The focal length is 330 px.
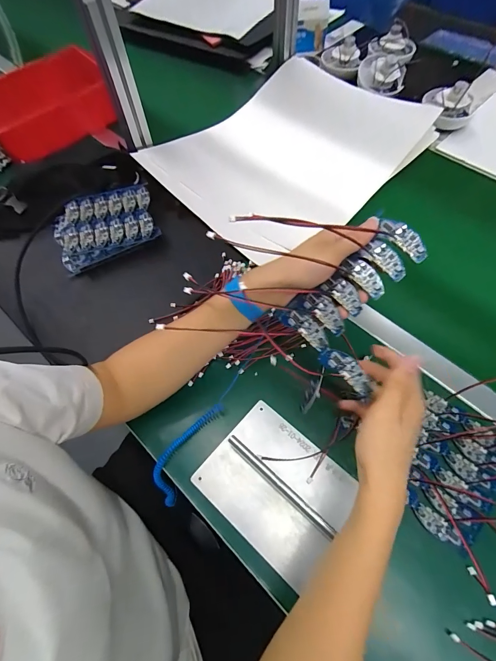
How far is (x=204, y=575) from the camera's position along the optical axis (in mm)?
573

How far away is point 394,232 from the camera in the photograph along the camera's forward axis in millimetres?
344

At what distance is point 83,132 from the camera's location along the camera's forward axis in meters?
0.784

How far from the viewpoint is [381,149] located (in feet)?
2.240

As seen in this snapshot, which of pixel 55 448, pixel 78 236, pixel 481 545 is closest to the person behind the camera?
pixel 55 448

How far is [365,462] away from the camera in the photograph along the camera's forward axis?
290mm

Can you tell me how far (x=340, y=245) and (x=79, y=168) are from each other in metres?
0.567

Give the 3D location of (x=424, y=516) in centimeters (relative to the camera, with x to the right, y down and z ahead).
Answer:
(20.8, 22.2, 37.9)

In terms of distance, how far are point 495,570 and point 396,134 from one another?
28.91 inches

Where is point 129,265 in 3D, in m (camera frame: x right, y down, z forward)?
(-0.214, -0.113, 0.585)

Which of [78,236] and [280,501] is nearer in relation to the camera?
[280,501]

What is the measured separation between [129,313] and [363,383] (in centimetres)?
41.1

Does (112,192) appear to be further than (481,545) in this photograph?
Yes

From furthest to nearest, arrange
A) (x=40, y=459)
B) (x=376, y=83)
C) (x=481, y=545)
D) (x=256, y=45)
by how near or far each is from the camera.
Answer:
1. (x=256, y=45)
2. (x=376, y=83)
3. (x=481, y=545)
4. (x=40, y=459)

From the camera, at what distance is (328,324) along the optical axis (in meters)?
0.353

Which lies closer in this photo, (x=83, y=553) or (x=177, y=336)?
(x=83, y=553)

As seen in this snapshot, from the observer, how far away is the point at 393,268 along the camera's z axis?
1.100 ft

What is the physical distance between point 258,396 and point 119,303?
301 mm

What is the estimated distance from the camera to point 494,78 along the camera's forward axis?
80.0 cm

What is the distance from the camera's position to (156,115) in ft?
3.404

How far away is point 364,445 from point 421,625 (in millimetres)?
246

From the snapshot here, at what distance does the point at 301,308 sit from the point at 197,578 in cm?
53.9

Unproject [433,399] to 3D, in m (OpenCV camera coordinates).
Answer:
(0.252, 0.096, 0.445)
